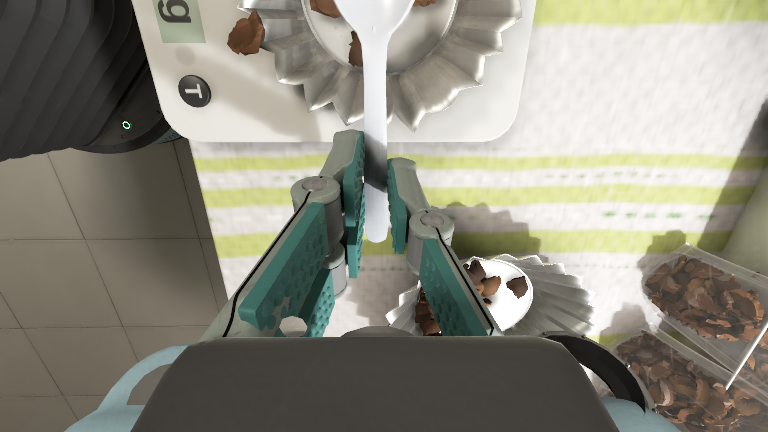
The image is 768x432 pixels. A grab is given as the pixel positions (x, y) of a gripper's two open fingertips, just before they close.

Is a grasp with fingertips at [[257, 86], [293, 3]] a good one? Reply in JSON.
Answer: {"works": false, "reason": "blocked"}

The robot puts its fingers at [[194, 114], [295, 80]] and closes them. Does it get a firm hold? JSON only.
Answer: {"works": false, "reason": "slips"}

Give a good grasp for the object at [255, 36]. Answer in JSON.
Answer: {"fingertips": [[212, 62], [319, 20]]}

